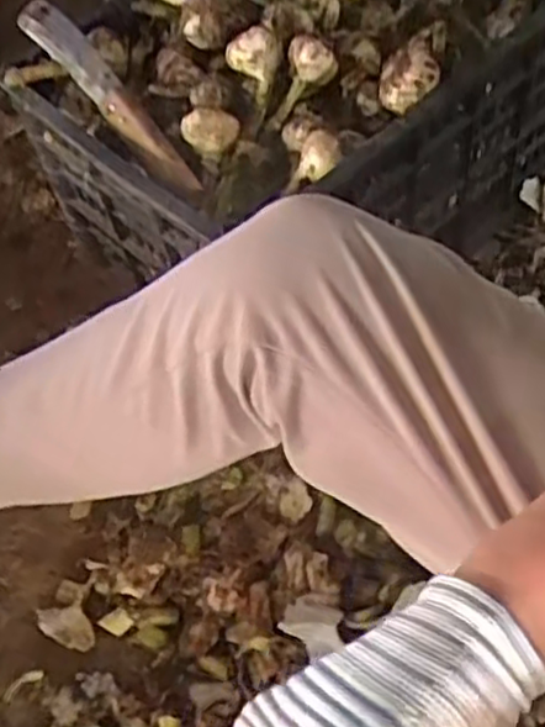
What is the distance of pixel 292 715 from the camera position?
0.947ft

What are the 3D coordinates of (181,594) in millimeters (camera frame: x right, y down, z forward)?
(-70, 178, 657)

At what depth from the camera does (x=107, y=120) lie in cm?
65.7

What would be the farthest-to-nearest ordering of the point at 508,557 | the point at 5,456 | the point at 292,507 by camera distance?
the point at 292,507
the point at 5,456
the point at 508,557

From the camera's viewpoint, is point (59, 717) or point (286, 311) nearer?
point (286, 311)

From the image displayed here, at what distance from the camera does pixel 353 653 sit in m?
0.298

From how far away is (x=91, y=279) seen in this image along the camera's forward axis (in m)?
0.862

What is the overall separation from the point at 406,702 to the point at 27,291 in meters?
0.692

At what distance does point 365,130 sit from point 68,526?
0.405 m

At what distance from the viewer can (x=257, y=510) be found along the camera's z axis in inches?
26.48

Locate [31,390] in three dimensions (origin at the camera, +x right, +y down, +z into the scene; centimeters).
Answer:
(-15.7, 1.8, 56.6)

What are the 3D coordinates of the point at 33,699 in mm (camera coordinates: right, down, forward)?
(-179, 252, 646)

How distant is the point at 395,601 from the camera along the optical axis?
58.8cm

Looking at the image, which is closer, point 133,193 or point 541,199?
point 133,193

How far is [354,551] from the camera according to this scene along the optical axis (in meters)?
0.629

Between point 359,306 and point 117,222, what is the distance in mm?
347

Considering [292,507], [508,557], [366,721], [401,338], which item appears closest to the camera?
[366,721]

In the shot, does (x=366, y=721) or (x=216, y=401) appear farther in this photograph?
(x=216, y=401)

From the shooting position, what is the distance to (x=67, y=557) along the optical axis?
27.59 inches

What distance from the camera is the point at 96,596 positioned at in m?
0.682

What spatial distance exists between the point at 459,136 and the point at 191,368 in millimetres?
339

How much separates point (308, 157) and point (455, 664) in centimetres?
41.3

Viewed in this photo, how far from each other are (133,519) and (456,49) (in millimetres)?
469
